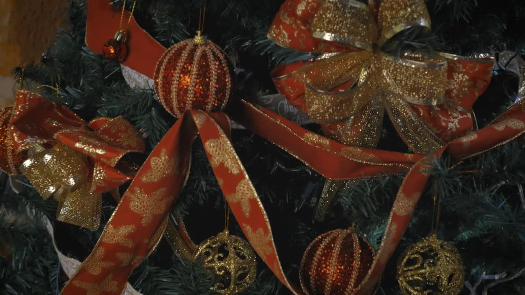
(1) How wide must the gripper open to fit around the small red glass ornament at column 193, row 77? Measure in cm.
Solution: about 7.8 centimeters
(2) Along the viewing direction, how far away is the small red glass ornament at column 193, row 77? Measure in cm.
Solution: about 73.9 centimeters
